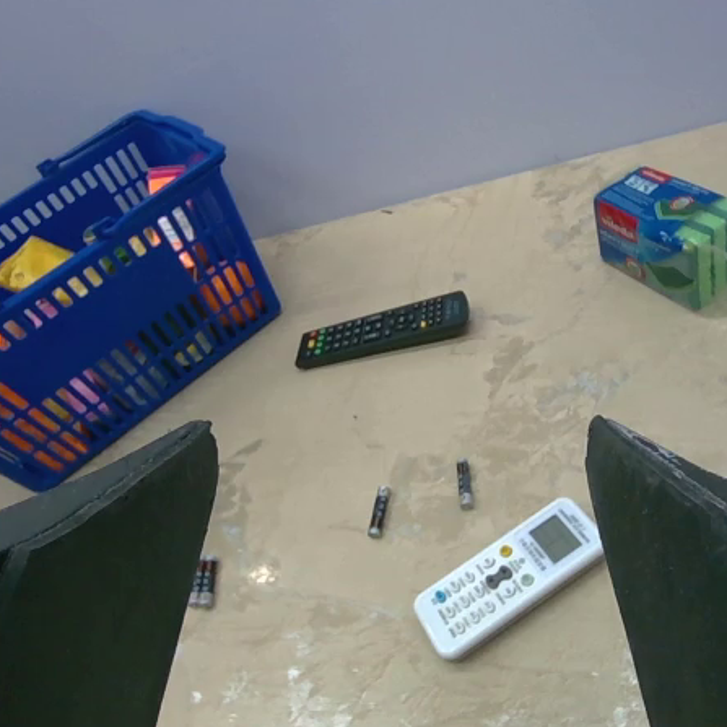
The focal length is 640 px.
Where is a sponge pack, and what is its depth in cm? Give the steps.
Position in the image: (672, 238)
Endpoints: (650, 287), (693, 183)
Size in the image = √((693 − 650)² + (287 − 183)²) = 113 px
True size ≈ 9.3 cm
Distance from the camera = focal length × true size / size in the image = 640 × 9.3 / 113 = 52.7 cm
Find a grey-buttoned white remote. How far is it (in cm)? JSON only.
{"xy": [509, 579], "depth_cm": 41.4}
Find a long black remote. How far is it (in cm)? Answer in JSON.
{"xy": [383, 330], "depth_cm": 63.3}
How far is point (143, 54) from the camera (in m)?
0.743
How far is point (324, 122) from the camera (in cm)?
77.9
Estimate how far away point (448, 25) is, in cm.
68.4
